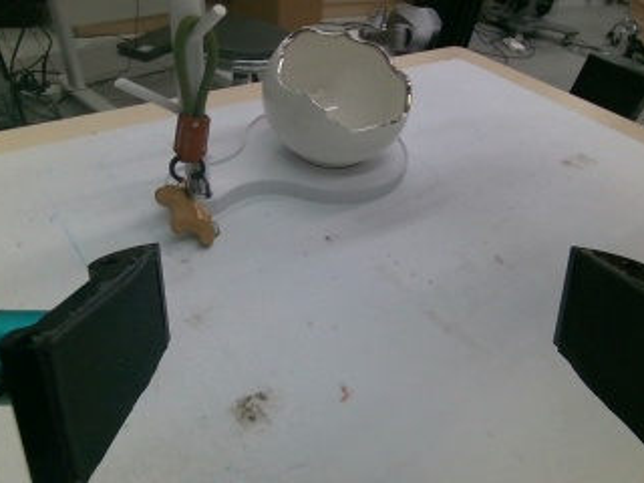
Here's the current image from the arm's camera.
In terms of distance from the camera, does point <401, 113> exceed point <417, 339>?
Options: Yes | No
Yes
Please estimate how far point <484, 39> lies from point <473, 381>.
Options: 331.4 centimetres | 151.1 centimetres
331.4 centimetres
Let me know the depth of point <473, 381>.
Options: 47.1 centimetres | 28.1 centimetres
28.1 centimetres
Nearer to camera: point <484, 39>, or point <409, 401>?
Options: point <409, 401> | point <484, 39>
point <409, 401>
